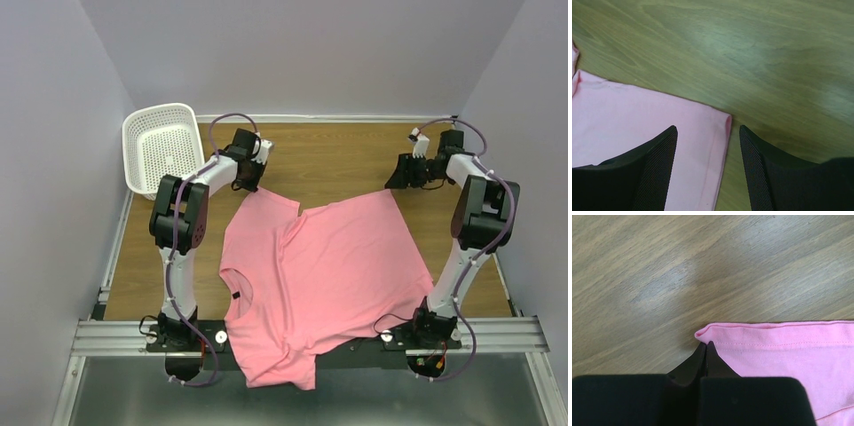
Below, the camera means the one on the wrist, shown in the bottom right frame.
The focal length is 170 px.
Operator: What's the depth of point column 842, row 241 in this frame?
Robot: 13 cm from the camera.
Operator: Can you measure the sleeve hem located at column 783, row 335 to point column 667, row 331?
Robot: About 10 cm.
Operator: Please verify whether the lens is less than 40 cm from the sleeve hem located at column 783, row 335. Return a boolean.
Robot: True
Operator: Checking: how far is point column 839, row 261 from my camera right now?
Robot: 13 cm or so.
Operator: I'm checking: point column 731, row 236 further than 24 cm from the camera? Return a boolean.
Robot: False
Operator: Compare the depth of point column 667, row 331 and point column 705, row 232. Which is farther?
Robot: My answer is point column 667, row 331.
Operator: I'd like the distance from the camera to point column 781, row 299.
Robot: It's 14 cm away.
